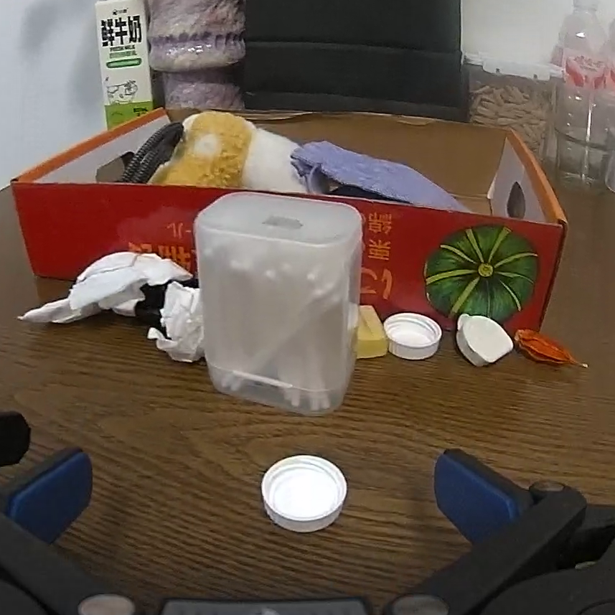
If pixel size alone were used to judge real size, would that method overestimate or underestimate the white bottle cap near (x=305, y=491) relative to the plush toy?
Overestimate

If a laser pointer's dot moved from the yellow block near (x=371, y=338) to the plush toy on a screen displaying this picture, would it travel left or right?
Left

If this photo were flipped top to bottom, which half would the dried orange husk appear in, left or right?
Right

If the camera photo were rotated 180 degrees, which side of the plush toy would the yellow block near (x=371, y=338) appear on: left or right?
Left

Say someone nudges the dried orange husk straight away from the middle of the picture. Would it slide right or left?
Right

